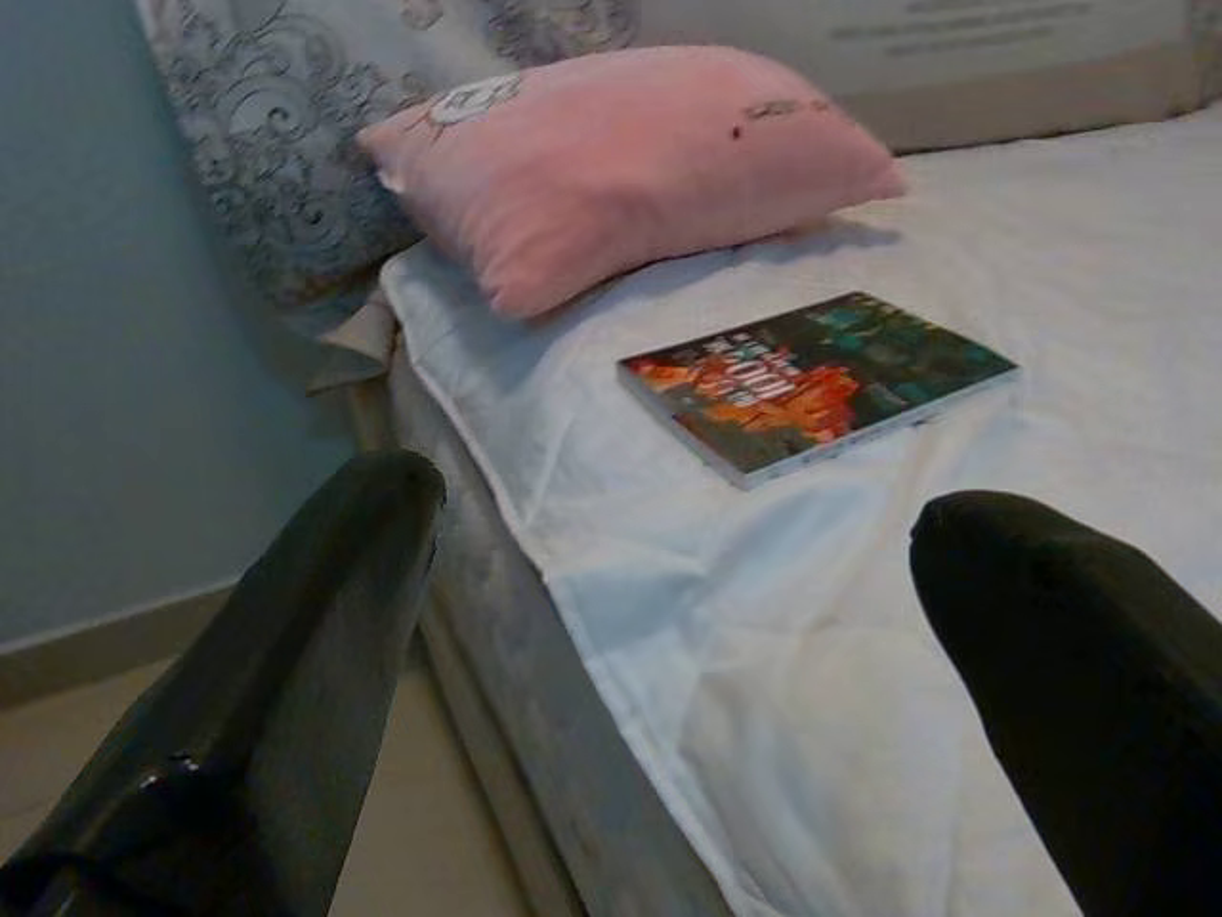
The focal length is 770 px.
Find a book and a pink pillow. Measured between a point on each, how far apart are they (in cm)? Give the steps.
Book: pixel (774, 392), depth: about 43.8 cm
Pink pillow: pixel (569, 172), depth: about 51.3 cm
Gap in the image plane: about 19.4 cm
Depth gap = 51.3 - 43.8 = 7.5 cm
Straight-line distance = sqrt(gap in the image plane^2 + depth gap^2) = sqrt(19.4^2 + 7.5^2) = 20.8 cm
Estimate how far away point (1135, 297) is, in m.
0.544
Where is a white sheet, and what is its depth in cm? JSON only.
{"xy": [774, 677], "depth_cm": 30.8}
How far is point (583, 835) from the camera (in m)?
0.426
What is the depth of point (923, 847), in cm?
24.7
